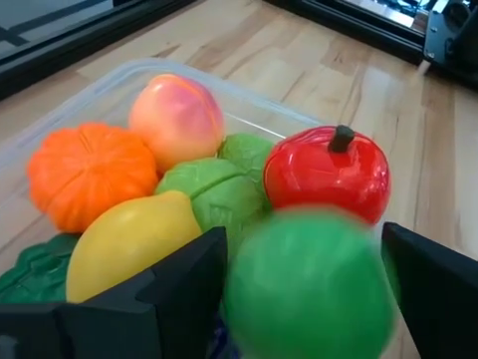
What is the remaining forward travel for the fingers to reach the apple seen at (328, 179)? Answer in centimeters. 2.3
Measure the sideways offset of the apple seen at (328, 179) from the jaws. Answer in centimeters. right: 1.1
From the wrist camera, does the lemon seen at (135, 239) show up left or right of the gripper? left
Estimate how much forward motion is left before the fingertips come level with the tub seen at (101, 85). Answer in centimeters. 18.8
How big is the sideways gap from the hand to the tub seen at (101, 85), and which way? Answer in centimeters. left: 15.8
